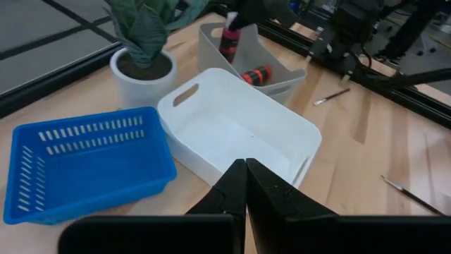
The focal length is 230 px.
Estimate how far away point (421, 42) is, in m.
3.143
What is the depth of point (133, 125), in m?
0.316
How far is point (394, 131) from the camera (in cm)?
49.2
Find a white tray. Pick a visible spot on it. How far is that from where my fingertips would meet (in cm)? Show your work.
Where the fingertips would meet: at (248, 169), depth ~ 11.0 cm
White tray: at (227, 124), depth ~ 39.2 cm
Ahead = object depth - fingertip depth = 39.2 - 11.0 = 28.2 cm
Right of the fingertips ~ -0.9 cm
Down from the fingertips ~ -2.7 cm
Total distance = sqrt(ahead**2 + right**2 + down**2) = sqrt(28.2**2 + (-0.9)**2 + (-2.7)**2) = 28.3 cm
